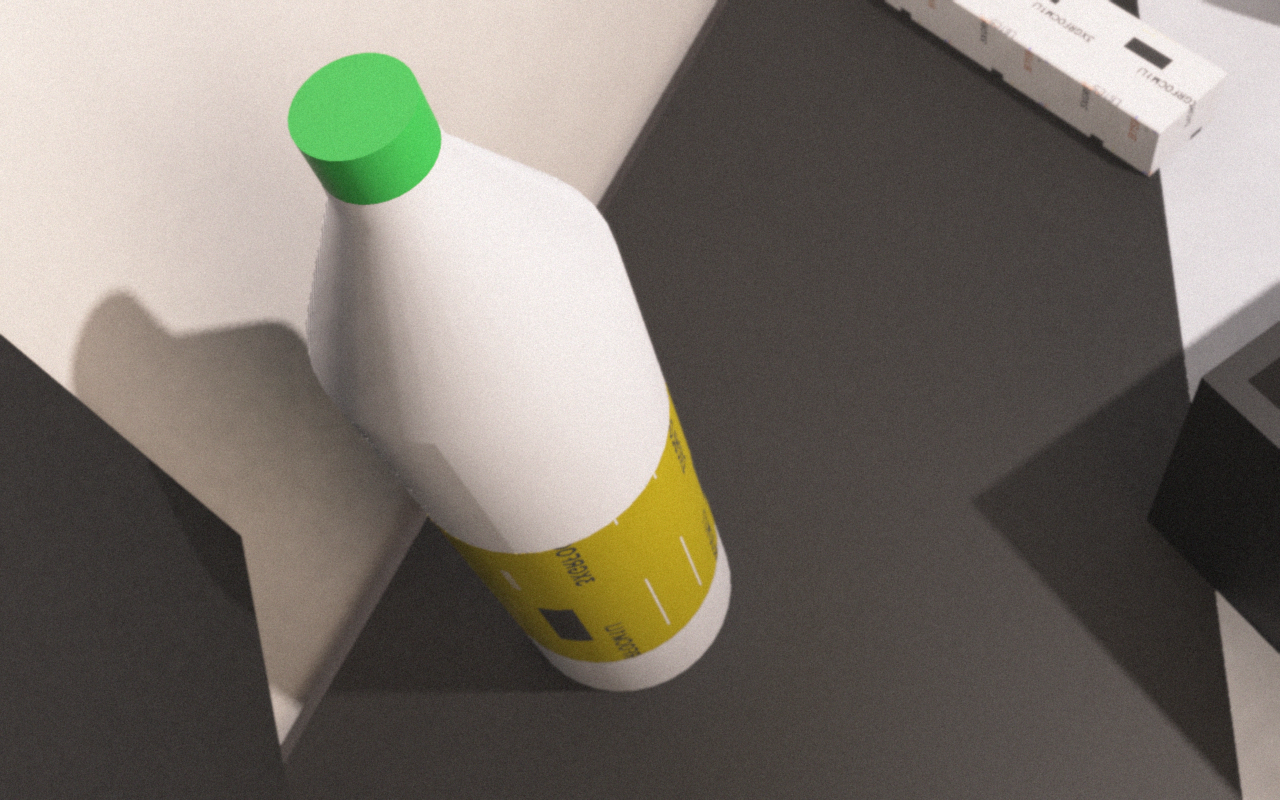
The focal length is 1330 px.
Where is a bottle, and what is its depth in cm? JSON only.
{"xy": [506, 379], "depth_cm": 32.9}
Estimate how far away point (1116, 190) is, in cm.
60.6
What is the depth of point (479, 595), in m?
0.571
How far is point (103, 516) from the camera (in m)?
0.382
